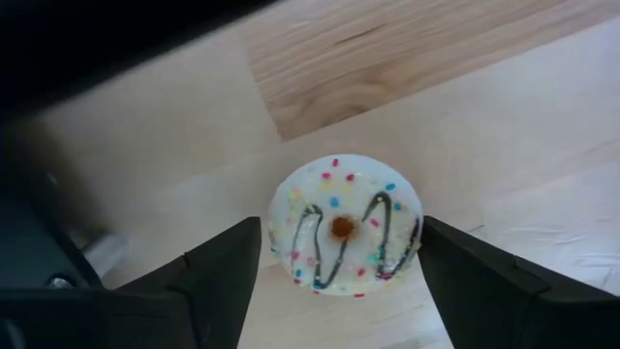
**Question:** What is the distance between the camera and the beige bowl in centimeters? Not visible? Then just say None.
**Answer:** None

